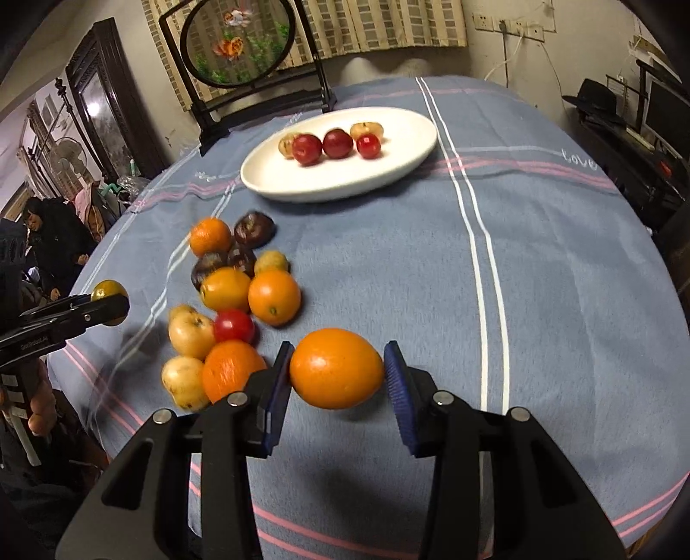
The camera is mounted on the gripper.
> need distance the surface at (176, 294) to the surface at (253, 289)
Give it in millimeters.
approximately 130 millimeters
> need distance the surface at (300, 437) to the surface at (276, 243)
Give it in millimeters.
approximately 175 millimeters
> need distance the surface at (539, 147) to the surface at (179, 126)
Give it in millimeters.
approximately 1794 millimeters
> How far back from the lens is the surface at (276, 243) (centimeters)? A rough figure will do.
approximately 25 centimeters
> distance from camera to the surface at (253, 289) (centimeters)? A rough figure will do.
approximately 17 centimeters
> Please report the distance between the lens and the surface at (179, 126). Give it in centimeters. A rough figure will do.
approximately 122 centimeters
